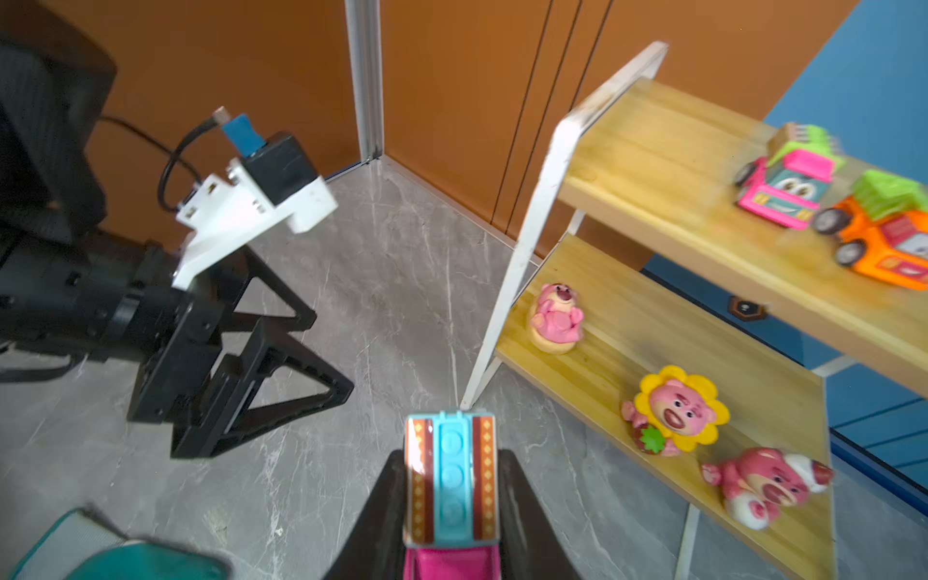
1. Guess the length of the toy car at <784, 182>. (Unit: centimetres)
Around 5.3cm long.
